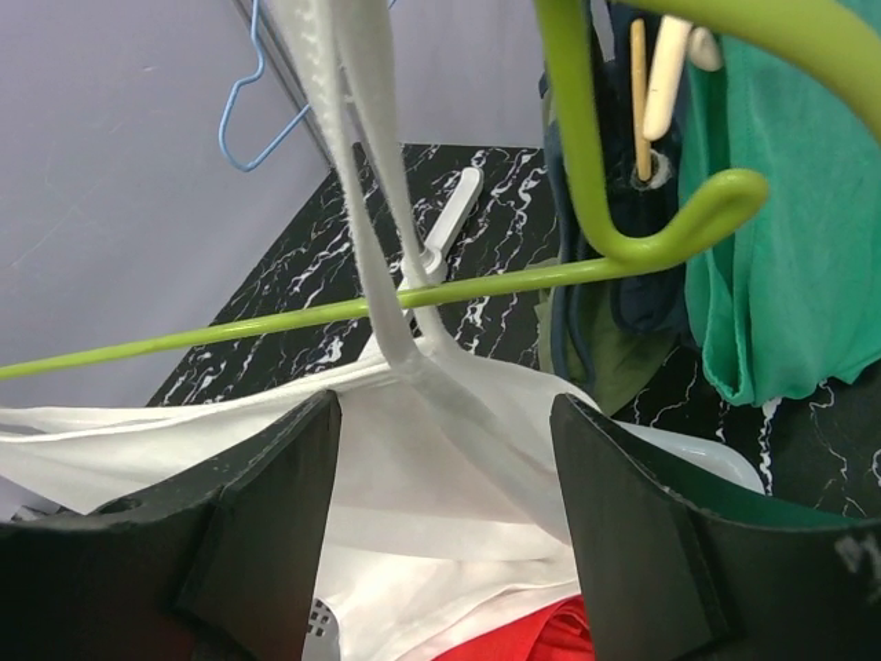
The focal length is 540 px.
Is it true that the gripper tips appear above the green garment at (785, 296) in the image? no
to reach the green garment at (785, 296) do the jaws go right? yes
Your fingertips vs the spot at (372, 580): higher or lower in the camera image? higher
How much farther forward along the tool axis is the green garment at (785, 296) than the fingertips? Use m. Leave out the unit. 0.148
